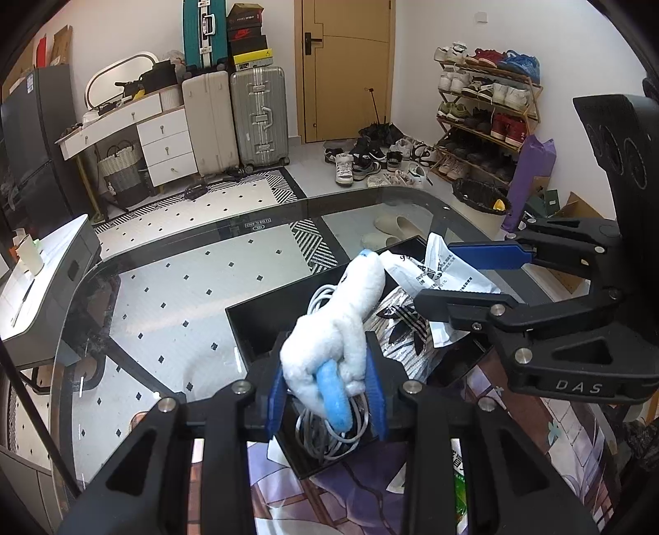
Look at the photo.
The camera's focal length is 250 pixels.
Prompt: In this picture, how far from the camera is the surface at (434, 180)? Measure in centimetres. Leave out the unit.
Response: 149

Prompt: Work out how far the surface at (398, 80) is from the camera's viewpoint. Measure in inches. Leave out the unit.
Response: 69

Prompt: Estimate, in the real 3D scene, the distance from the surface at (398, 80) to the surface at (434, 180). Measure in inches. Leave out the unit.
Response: 47

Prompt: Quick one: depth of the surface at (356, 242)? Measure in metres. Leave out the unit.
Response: 1.02

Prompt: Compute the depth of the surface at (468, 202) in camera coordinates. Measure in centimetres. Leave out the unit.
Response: 74

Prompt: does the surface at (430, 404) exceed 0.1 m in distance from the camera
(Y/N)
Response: N

